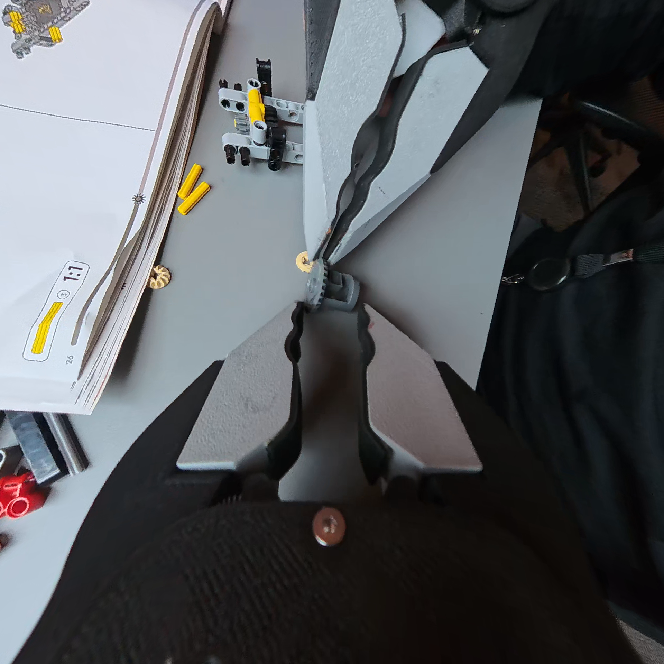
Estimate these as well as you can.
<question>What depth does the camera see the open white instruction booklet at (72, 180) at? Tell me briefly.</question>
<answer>The depth of the open white instruction booklet at (72, 180) is 14.2cm.</answer>
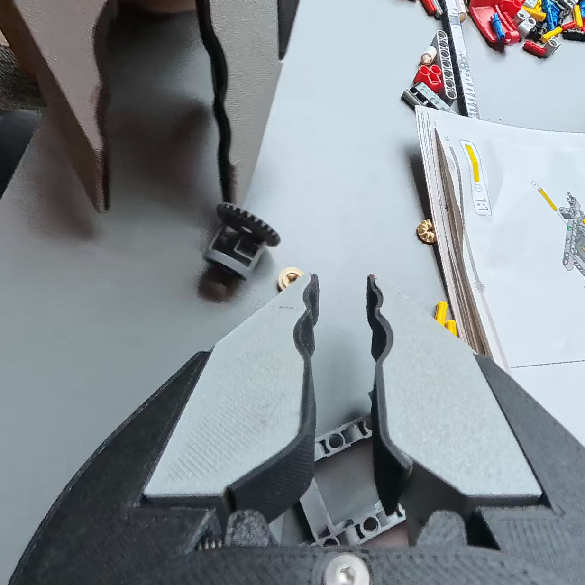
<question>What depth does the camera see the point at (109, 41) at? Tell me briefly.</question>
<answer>The depth of the point at (109, 41) is 21.3cm.</answer>
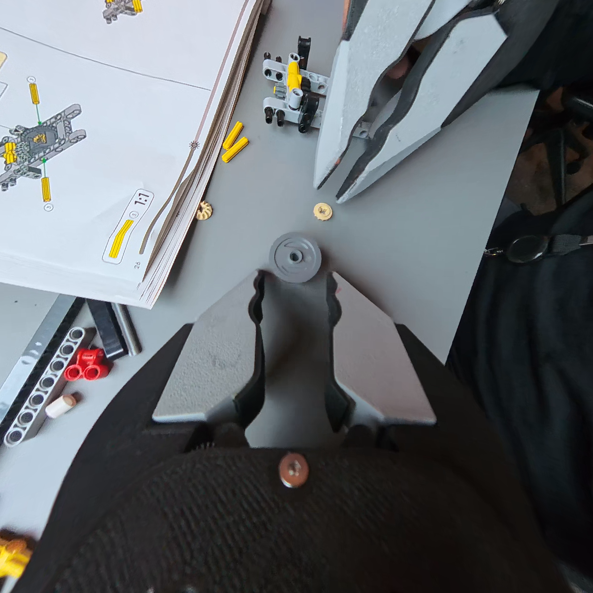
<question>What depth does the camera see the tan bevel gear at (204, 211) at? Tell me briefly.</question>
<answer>The depth of the tan bevel gear at (204, 211) is 15.5cm.</answer>
